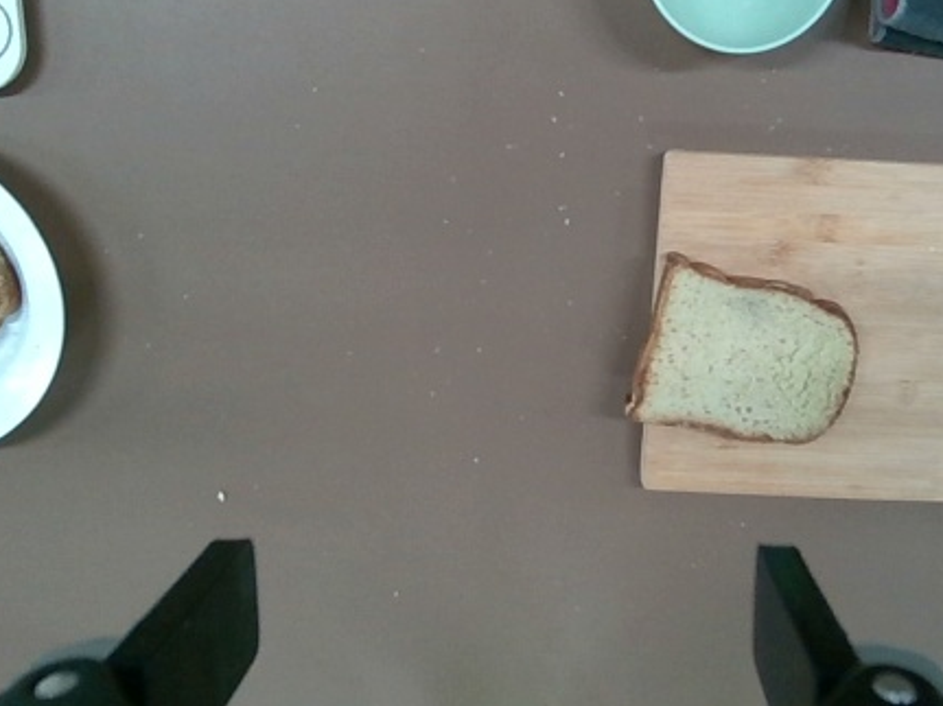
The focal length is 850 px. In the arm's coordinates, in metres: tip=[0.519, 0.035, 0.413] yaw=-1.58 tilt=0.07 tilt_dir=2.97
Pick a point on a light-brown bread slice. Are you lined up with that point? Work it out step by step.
Light-brown bread slice: pixel (747, 357)
Where the gripper would land: (554, 232)
Error right in the picture ~ 0.127 m
Error up in the picture ~ -0.080 m
Picture right, in the arm's axes = (cos(yaw), sin(yaw)) = (cos(-1.58), sin(-1.58)) = (-0.009, -1.000)
Picture up, in the arm's axes = (-sin(yaw), cos(yaw)) = (1.000, -0.009)
Move = error right * picture right + error up * picture up = 0.127 * (-0.009, -1.000) + (-0.080) * (1.000, -0.009) = (-0.081, -0.126) m
Goal = tip + move = (0.519, 0.035) + (-0.081, -0.126) = (0.438, -0.091) m
Distance to move = sqrt((-0.081)**2 + (-0.126)**2) = 0.150 m
Lined up (within 0.02 m)? 0.150 >= 0.02, so no
